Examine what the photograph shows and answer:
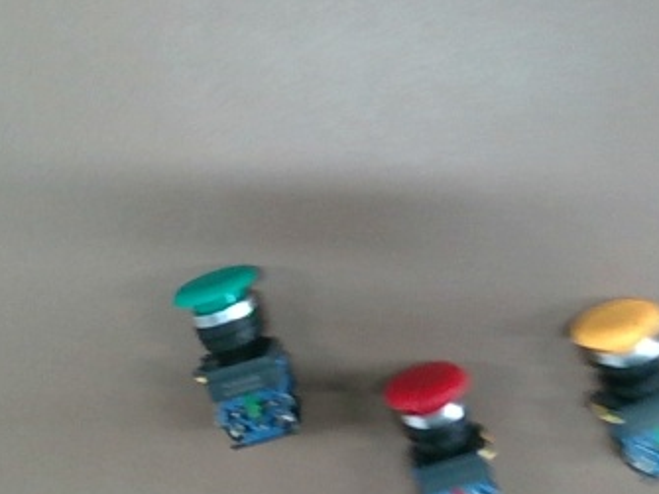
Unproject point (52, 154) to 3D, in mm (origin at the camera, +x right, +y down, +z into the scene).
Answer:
(-126, -42, 354)

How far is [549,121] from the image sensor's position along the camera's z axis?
34.4 centimetres

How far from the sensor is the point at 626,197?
1.143ft

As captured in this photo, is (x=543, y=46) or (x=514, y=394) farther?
(x=514, y=394)

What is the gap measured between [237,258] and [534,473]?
182 millimetres

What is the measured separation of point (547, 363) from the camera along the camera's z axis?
362 mm

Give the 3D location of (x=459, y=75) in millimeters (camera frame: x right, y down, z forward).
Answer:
(57, -75, 342)

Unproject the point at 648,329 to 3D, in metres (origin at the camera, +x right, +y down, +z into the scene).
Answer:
(0.140, 0.036, 0.330)

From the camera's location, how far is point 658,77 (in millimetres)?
340

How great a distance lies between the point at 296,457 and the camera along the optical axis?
0.374 m

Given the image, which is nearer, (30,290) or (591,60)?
(591,60)

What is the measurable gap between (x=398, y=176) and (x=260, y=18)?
9.1cm

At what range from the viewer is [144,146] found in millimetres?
352

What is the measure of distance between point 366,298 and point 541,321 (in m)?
0.084

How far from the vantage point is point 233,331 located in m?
0.340

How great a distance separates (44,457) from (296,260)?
16.4 centimetres

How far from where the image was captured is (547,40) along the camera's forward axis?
0.339 metres

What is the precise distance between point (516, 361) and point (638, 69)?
142 mm

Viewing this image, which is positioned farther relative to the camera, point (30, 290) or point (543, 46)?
point (30, 290)

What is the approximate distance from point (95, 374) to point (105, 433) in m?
0.031

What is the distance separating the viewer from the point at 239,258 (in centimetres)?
35.9
